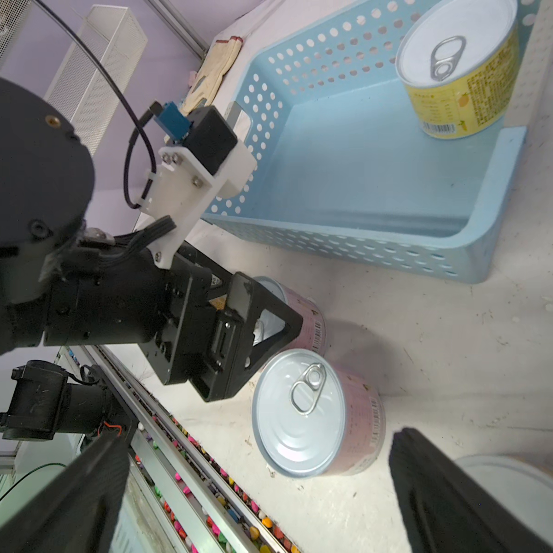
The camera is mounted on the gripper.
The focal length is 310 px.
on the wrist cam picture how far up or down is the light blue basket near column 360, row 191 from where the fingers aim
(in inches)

up 0.6

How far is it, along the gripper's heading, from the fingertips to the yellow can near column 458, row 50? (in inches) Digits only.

7.7

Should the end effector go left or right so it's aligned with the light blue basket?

right

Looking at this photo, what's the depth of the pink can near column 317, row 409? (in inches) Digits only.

7.9

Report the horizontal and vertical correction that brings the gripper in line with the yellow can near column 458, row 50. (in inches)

right 5.5, then up 4.7

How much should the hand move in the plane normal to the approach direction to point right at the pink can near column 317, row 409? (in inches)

right 1.5, then down 3.0

